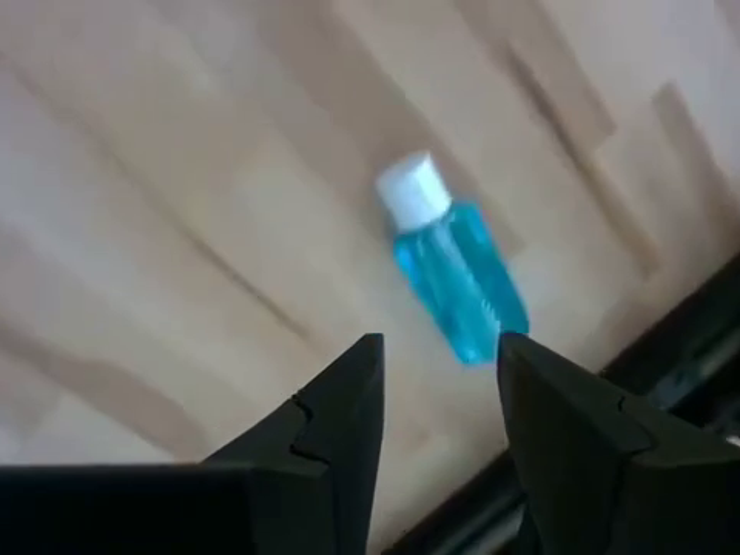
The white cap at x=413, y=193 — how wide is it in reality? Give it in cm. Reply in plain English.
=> I'd say 2.2 cm.
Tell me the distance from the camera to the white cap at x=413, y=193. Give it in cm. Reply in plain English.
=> About 17.8 cm from the camera.
